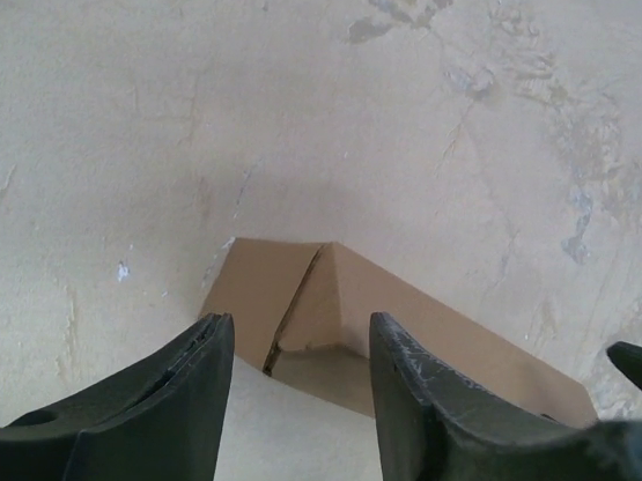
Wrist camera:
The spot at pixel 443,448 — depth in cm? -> 6.2 centimetres
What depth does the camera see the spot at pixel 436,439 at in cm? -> 6.5 centimetres
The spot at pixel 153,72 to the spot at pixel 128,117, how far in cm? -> 2.5 centimetres
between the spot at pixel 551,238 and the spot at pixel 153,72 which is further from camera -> The spot at pixel 551,238
